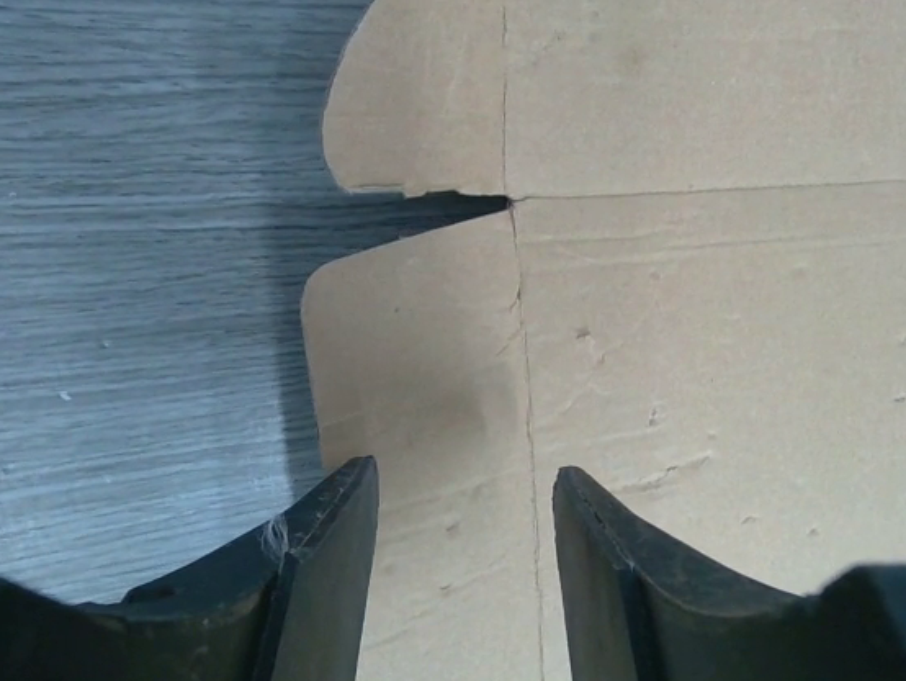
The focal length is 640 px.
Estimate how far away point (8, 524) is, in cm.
16.9
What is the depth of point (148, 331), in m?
0.165
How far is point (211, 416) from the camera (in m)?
0.179
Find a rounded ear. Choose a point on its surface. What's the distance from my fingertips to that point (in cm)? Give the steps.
Where the fingertips would meet: pixel (459, 465), depth ≈ 14.9 cm
Rounded ear: pixel (414, 110), depth ≈ 15.2 cm
Ahead = object depth − fingertip depth = 15.2 − 14.9 = 0.3 cm
Right of the fingertips ≈ -1.1 cm
Down from the fingertips ≈ -8.4 cm
Straight-line distance = √(ahead² + right² + down²) = √(0.3² + (-1.1)² + (-8.4)²) = 8.5 cm
